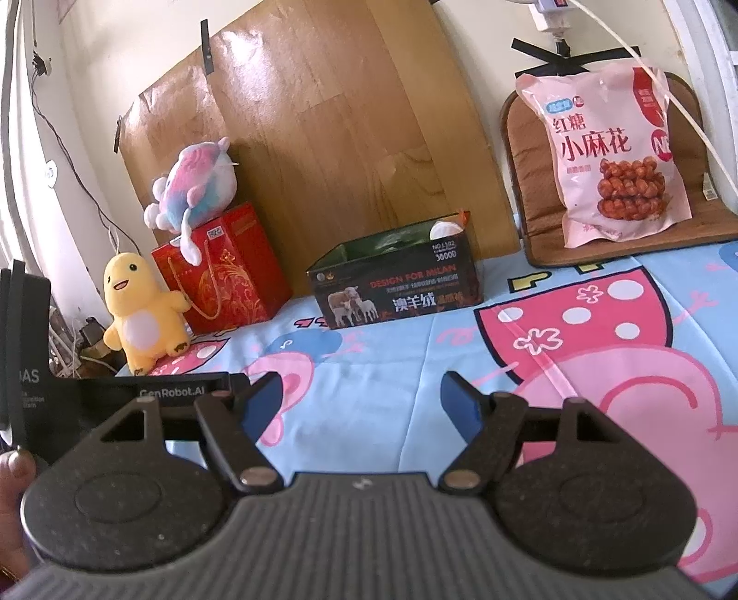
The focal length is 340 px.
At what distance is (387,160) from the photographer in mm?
499

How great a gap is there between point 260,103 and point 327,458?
0.547 metres

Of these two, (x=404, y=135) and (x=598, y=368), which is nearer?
(x=598, y=368)

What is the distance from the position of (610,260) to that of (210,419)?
1.383 feet

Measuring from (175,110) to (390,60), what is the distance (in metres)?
0.444

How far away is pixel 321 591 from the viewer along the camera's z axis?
0.032 meters

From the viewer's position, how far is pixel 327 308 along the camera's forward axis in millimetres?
437

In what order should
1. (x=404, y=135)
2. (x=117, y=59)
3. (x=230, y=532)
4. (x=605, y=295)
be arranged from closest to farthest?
(x=230, y=532) < (x=605, y=295) < (x=404, y=135) < (x=117, y=59)

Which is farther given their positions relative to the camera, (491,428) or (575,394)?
(575,394)

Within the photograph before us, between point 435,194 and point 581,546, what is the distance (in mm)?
525

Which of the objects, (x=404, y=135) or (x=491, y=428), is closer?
(x=491, y=428)

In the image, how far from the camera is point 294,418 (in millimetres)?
303

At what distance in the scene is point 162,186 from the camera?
1.901ft

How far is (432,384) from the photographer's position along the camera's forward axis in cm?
27.9

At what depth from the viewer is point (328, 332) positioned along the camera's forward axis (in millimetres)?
448

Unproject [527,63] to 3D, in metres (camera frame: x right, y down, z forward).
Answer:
(0.245, -0.338, 0.372)

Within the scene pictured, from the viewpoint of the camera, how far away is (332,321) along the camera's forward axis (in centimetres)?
44.4

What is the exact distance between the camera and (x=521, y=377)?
240mm

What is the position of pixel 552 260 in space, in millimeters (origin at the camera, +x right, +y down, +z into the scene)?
(239, -45, 378)

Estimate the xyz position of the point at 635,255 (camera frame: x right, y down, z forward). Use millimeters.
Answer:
(323, -47, 306)

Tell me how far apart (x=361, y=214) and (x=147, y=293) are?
1.324 ft

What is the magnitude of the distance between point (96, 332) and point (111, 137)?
503mm

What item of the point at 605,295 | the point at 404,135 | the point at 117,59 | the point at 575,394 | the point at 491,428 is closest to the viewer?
the point at 491,428
